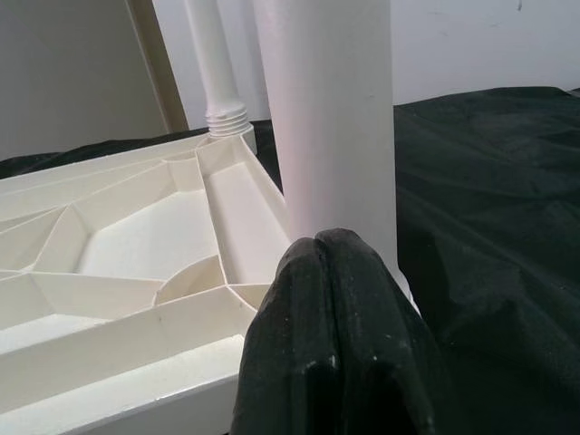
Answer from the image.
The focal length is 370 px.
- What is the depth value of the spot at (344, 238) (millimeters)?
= 82
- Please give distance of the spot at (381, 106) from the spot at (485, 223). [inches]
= 6.8
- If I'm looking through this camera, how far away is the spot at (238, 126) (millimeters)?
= 404
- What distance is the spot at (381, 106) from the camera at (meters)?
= 0.116
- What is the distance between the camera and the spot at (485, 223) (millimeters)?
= 248
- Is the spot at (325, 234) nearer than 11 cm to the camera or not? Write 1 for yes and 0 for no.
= 1
